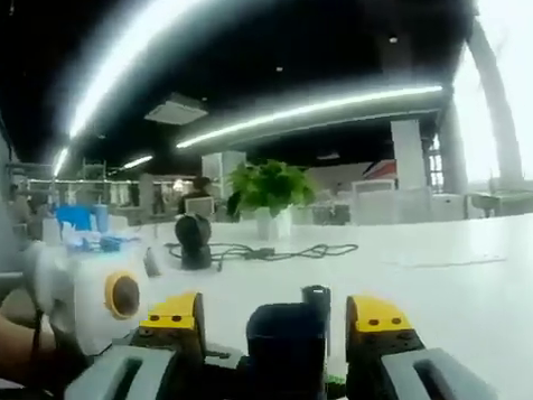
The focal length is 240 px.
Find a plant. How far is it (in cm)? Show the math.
Position in the image: (274, 185)
Edges: (234, 193), (310, 183)
Size in the image = sqrt((310 - 234)^2 + (193 - 183)^2) = 77 px
Actual size: about 29.8 cm
Depth = focal length * actual size / size in the image = 240 * 29.8 / 77 = 92.9 cm
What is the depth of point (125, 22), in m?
1.470
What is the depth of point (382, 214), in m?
1.487
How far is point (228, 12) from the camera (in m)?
1.762
